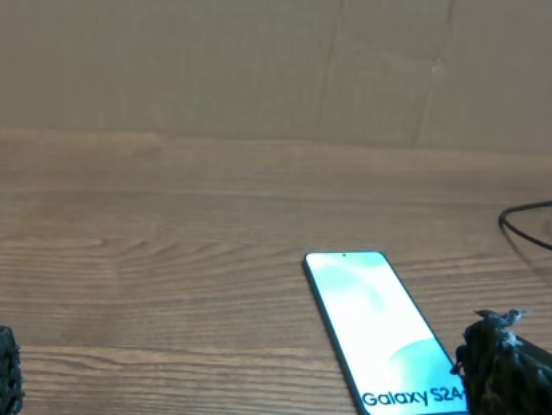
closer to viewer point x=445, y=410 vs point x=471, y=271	Point x=445, y=410
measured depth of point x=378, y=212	19 inches
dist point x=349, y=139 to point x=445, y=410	17 inches
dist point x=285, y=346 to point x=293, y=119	15 inches
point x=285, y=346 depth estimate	12 inches
